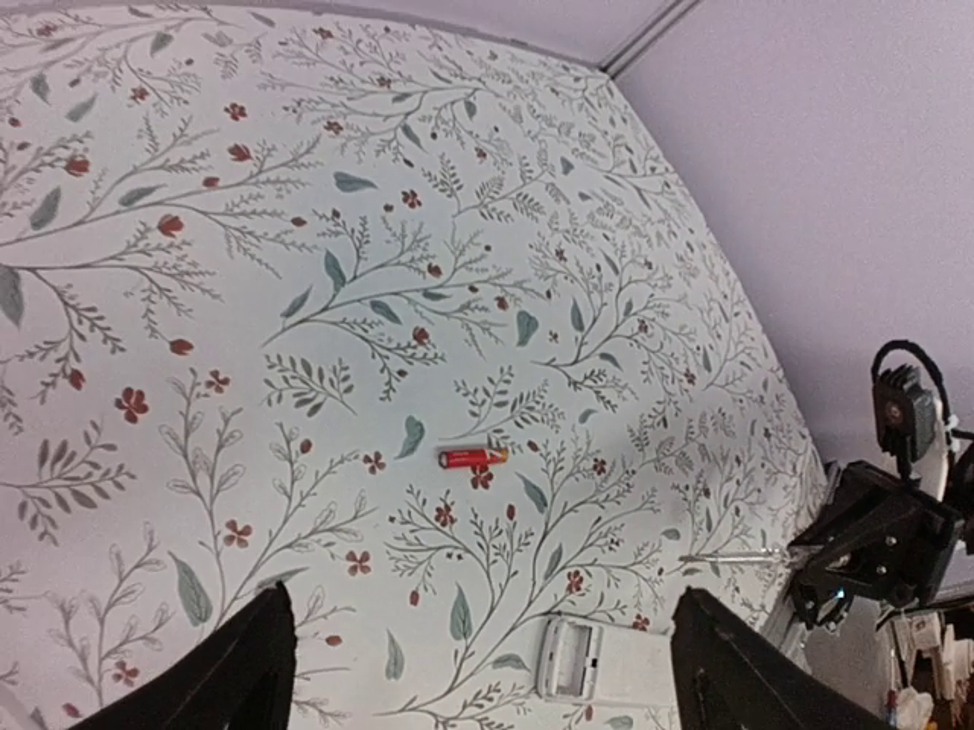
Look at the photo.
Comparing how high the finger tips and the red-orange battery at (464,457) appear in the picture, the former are lower.
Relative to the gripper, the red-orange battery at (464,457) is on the left.
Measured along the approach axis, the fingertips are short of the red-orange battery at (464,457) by 186 millimetres.
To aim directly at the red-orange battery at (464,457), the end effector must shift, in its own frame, down.
